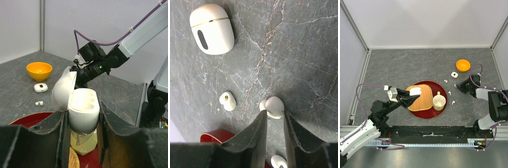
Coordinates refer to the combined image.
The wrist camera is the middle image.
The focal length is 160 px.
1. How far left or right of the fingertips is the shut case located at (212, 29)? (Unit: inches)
2.2in left.
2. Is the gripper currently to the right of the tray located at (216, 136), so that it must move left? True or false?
True.
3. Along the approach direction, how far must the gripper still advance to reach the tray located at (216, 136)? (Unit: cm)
About 3.0cm.
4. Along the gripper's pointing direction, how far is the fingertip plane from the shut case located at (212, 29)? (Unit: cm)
Looks like 4.9cm.
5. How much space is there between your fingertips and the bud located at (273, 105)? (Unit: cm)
The fingertips are 0.8cm from the bud located at (273, 105).
